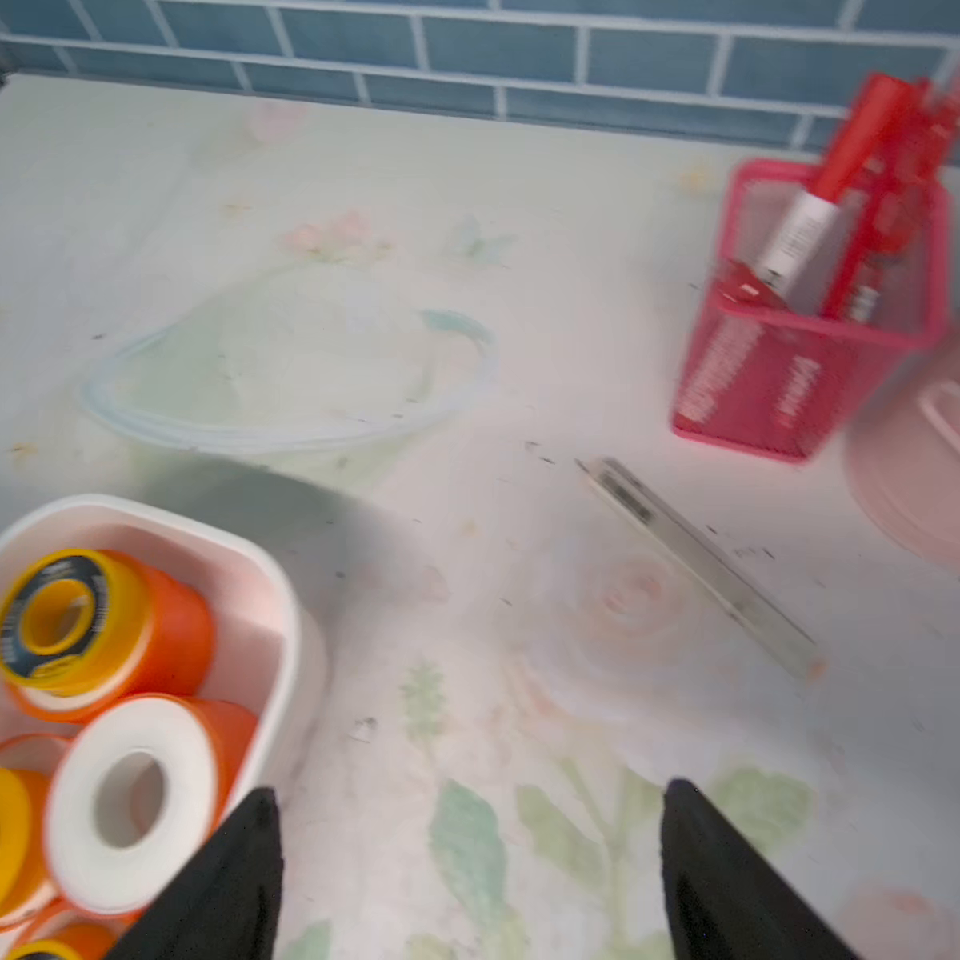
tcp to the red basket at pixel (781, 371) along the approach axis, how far 173 millimetres
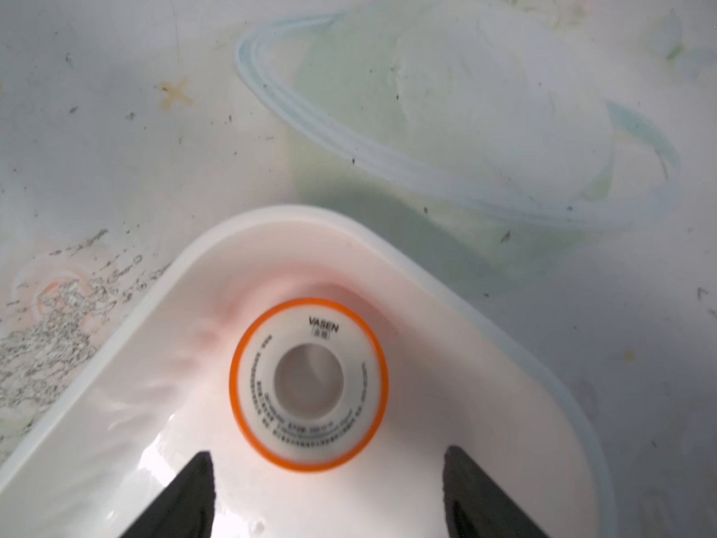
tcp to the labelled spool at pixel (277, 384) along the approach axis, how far 43 millimetres
